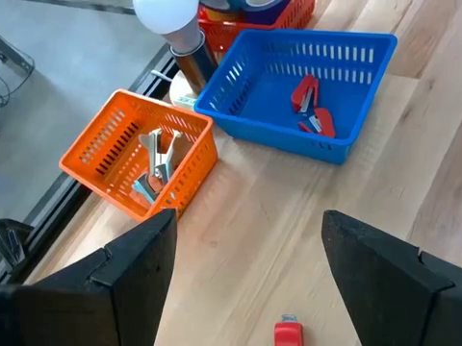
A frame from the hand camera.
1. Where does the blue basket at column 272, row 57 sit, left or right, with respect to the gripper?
right
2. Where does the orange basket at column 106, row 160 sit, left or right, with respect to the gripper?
left
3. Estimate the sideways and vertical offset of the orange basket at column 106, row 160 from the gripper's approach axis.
6.0 in to the left, 2.2 in down
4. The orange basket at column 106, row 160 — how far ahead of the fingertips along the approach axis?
10.4 in
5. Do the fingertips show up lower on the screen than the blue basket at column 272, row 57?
yes
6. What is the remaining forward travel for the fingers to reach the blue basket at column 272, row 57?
10.5 in
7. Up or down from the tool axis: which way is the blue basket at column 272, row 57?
up
